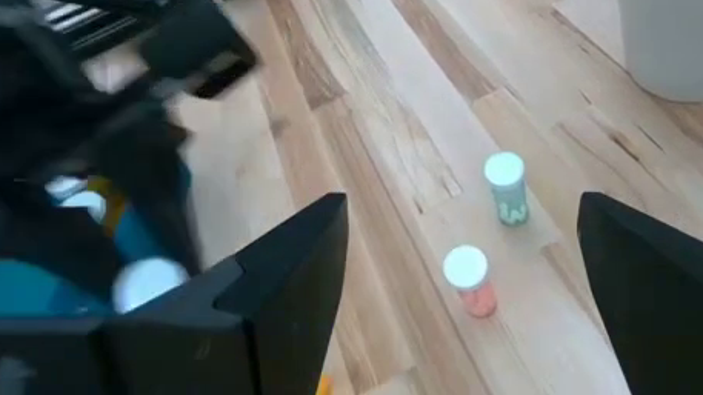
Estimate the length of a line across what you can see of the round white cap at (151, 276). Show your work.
Physical size ≈ 2.9 cm
Opposite edges: (114, 296), (176, 263)
Size in the image = √((176 - 114)² + (296 - 263)²) = 70 px
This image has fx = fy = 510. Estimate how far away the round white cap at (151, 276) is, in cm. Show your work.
Distance = focal length · physical size / size in the image = 510 · 2.9 / 70 = 21.1 cm
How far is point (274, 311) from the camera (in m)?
0.069
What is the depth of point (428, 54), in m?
0.511
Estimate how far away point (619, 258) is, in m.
0.089
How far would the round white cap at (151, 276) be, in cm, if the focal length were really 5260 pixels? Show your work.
Distance = focal length · physical size / size in the image = 5260 · 2.9 / 70 = 217.9 cm
